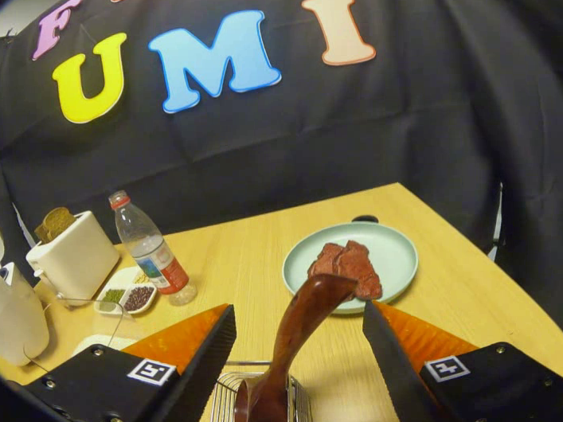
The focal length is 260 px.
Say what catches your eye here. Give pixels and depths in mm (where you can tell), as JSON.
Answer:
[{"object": "white toaster", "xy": [74, 259]}, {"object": "plastic water bottle", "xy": [150, 252]}, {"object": "pale green plate", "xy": [389, 252], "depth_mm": 376}, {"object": "cooker", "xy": [0, 306]}, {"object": "wire chopstick holder", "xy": [299, 417]}, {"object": "dark wooden spoon", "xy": [290, 341], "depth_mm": 131}]

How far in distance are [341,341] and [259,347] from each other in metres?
0.10

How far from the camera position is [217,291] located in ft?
1.36

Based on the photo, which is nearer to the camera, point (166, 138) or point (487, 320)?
point (487, 320)

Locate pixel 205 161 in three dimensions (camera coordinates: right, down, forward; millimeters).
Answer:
(-223, -161, 707)

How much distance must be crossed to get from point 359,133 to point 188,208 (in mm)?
574

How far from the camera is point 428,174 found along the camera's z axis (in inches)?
26.76

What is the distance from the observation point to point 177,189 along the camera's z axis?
29.22 inches

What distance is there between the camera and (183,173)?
28.38 inches

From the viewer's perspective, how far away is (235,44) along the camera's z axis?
0.57m

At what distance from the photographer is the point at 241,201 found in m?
0.76

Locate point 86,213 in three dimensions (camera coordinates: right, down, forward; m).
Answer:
(-0.494, 0.016, 0.505)

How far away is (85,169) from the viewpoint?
0.70 metres

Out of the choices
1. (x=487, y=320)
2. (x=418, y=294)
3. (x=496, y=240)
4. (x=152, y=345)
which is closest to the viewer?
(x=152, y=345)

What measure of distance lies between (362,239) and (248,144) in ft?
1.45

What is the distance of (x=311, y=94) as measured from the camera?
2.062 ft

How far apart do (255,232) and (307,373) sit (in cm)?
39.0

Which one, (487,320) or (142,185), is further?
(142,185)
